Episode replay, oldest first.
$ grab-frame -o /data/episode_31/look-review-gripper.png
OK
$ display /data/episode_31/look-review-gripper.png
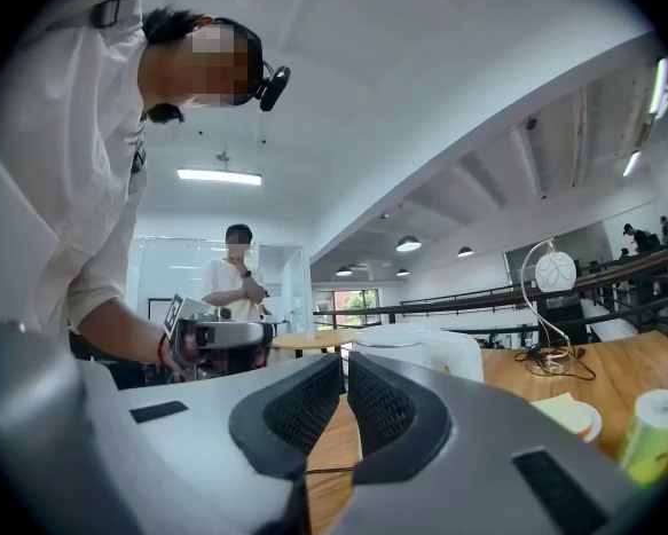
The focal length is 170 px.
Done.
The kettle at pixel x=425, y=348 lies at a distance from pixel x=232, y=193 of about 4.0m.
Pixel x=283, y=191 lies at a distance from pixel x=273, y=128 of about 1.4m.
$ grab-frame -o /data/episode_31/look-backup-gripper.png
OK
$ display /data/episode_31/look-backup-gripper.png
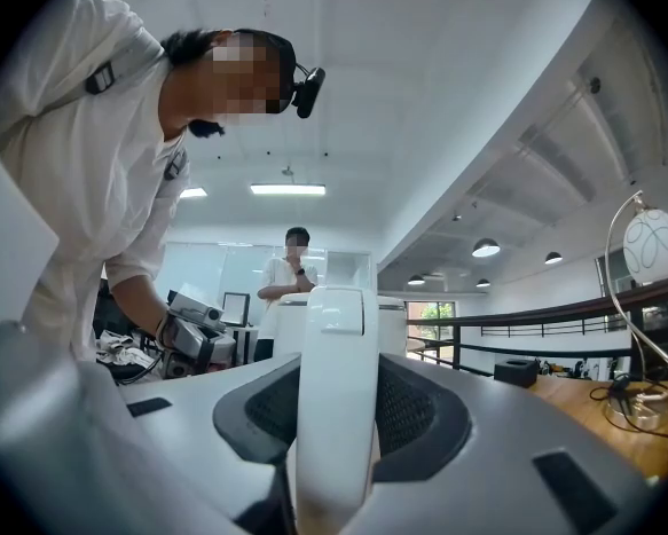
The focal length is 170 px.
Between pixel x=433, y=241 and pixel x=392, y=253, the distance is 2.6m.
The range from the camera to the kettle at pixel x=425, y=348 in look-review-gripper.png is 0.2m.
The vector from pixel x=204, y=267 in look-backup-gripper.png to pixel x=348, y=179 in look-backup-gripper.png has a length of 3.7m.
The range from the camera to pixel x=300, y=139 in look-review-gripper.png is 2.5m.
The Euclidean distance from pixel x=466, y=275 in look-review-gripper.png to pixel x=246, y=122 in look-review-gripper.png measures 7.3m.
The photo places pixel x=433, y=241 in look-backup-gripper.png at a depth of 4.7m.
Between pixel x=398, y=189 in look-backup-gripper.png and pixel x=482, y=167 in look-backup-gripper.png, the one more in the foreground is pixel x=482, y=167 in look-backup-gripper.png.
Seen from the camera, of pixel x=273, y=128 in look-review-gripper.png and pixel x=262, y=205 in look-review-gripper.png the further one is pixel x=262, y=205 in look-review-gripper.png.
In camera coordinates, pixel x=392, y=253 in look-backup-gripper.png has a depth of 3.0m.
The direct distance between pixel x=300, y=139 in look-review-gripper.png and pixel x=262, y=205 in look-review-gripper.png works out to 1.6m.
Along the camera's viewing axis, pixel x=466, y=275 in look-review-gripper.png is 5.3m out.
